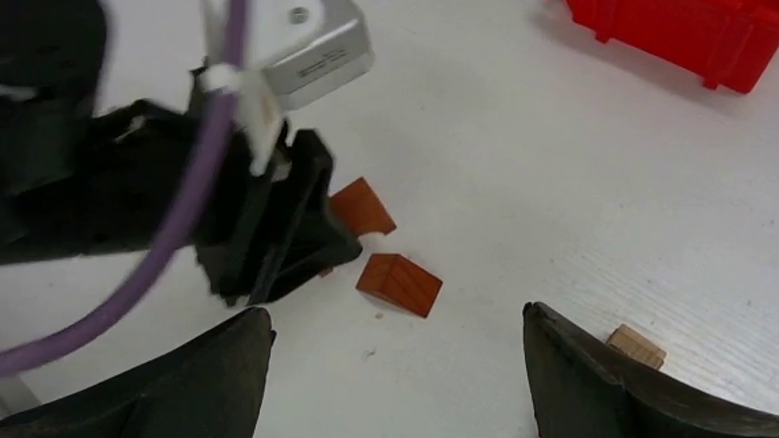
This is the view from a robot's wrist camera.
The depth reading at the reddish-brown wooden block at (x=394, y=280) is 0.362 metres.
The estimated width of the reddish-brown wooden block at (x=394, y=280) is 0.031 metres.
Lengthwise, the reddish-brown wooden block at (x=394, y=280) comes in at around 0.055 metres.
